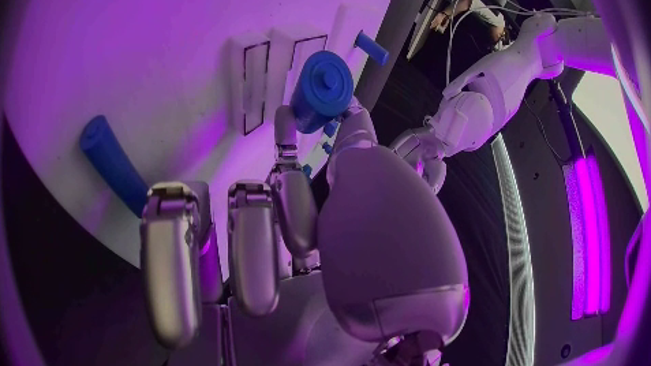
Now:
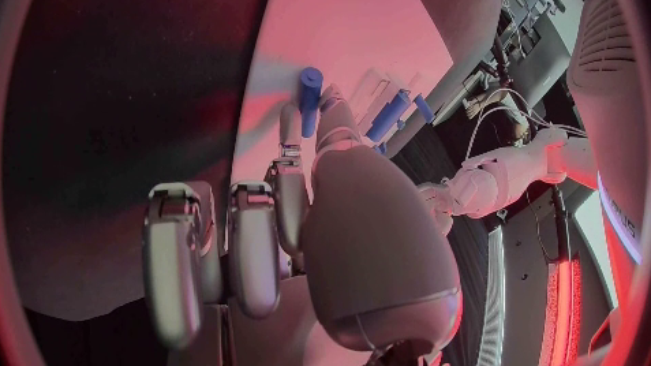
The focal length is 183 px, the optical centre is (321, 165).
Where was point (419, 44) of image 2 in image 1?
out of view
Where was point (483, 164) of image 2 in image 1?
[469, 84]
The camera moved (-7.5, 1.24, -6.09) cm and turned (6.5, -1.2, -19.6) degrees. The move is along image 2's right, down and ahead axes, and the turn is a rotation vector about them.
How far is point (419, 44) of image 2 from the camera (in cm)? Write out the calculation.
Same point in image 1: out of view, so can't triangulate
Estimated depth ≈ 16.9 cm
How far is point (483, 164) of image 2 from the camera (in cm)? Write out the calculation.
Same point in image 1: (469, 84)
Lens distortion: too large to triangulate
Estimated depth ≈ 32.4 cm
